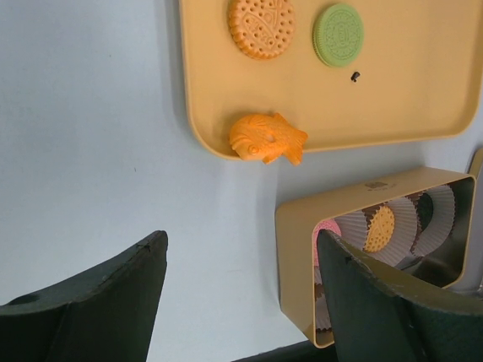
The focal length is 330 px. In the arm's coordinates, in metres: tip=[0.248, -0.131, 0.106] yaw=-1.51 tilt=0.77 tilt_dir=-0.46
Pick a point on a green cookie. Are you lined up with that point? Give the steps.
Green cookie: pixel (339, 32)
Where the gripper would land, going straight down: (182, 194)
Gap right in the picture ≈ 0.124 m
Gap up in the picture ≈ 0.116 m
Picture right, in the arm's axes = (cos(yaw), sin(yaw)) = (cos(-1.51), sin(-1.51)) = (0.061, -0.998)
Picture up, in the arm's axes = (-sin(yaw), cos(yaw)) = (0.998, 0.061)
Move = gap right × picture right + gap up × picture up = 0.124 × (0.061, -0.998) + 0.116 × (0.998, 0.061) = (0.123, -0.117) m
New position = tip + move = (0.248, -0.131) + (0.123, -0.117) = (0.371, -0.248) m
Length of the move = √(0.123² + (-0.117)²) = 0.170 m
Lined up (within 0.02 m)? 0.170 ≥ 0.02, so no
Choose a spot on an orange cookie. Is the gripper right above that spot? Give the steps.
Orange cookie: pixel (261, 24)
Where the gripper would land, going straight down: (182, 194)
Gap right in the picture ≈ 0.054 m
Gap up in the picture ≈ 0.114 m
Picture right, in the arm's axes = (cos(yaw), sin(yaw)) = (cos(-1.51), sin(-1.51)) = (0.061, -0.998)
Picture up, in the arm's axes = (-sin(yaw), cos(yaw)) = (0.998, 0.061)
Move = gap right × picture right + gap up × picture up = 0.054 × (0.061, -0.998) + 0.114 × (0.998, 0.061) = (0.117, -0.047) m
New position = tip + move = (0.248, -0.131) + (0.117, -0.047) = (0.365, -0.178) m
Length of the move = √(0.117² + (-0.047)²) = 0.126 m
Lined up (within 0.02 m)? 0.126 ≥ 0.02, so no
